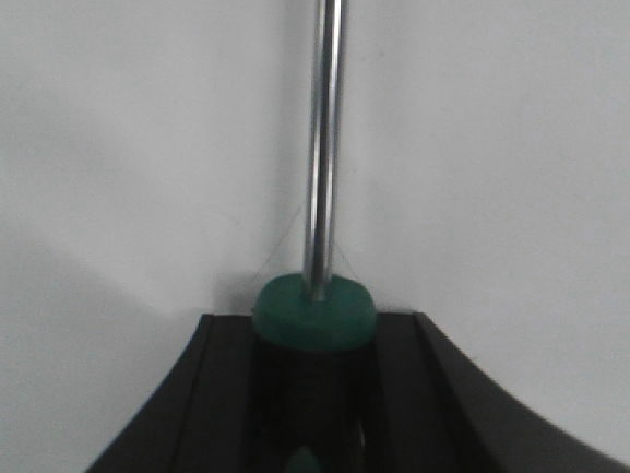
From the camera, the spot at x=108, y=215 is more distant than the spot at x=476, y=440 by 0.05m.
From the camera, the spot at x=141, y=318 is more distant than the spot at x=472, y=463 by 0.06m.
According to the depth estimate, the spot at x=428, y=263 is 0.13m from the camera.
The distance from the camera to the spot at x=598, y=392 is 0.14m.
